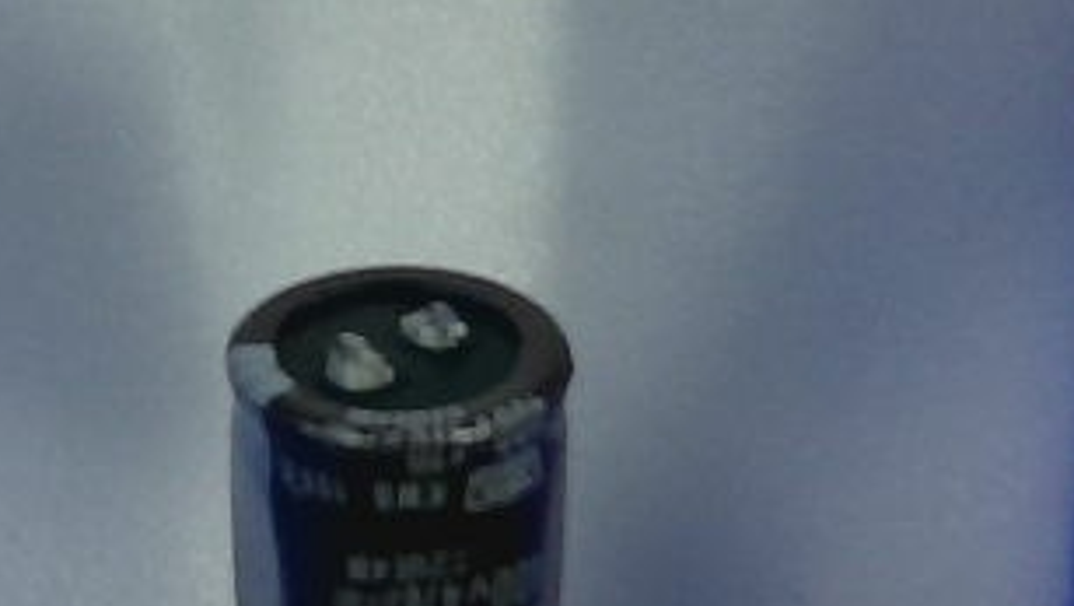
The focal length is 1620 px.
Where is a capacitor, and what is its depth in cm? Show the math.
Location: (400, 422)
Opposite edges: (239, 577), (557, 577)
Apparent size = 557 - 239 = 318 px
True size ≈ 2.9 cm
Depth = focal length × true size / apparent size = 1620 × 2.9 / 318 = 14.8 cm
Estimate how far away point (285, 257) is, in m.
0.236
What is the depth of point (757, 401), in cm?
24.8
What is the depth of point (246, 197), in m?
0.234
